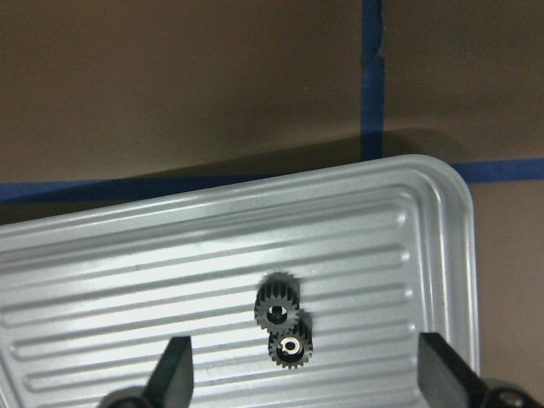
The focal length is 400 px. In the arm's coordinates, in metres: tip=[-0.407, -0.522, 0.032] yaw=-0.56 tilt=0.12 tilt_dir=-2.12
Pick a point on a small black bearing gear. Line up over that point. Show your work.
Small black bearing gear: pixel (276, 303)
Spot straight below the gripper: (298, 315)
Error right in the picture ≈ -0.010 m
Error up in the picture ≈ 0.005 m
Picture right, in the arm's axes = (cos(yaw), sin(yaw)) = (cos(-0.56), sin(-0.56)) = (0.847, -0.531)
Picture up, in the arm's axes = (-sin(yaw), cos(yaw)) = (0.531, 0.847)
Move = error right × picture right + error up × picture up = -0.010 × (0.847, -0.531) + 0.005 × (0.531, 0.847) = (-0.006, 0.010) m
Goal = tip + move = (-0.407, -0.522) + (-0.006, 0.010) = (-0.413, -0.512) m
Distance to move = √((-0.006)² + 0.010²) = 0.012 m
Lined up already (within 0.02 m)? 0.012 < 0.02, so yes
